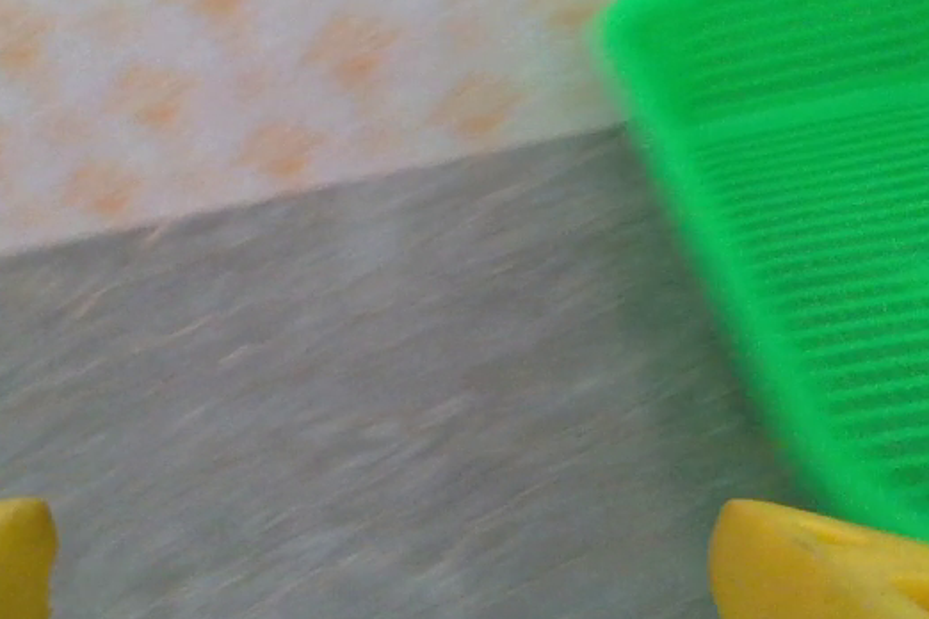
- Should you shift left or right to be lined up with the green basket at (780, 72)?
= right
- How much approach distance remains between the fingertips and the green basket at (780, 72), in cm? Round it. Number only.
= 37
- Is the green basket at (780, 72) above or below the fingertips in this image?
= above
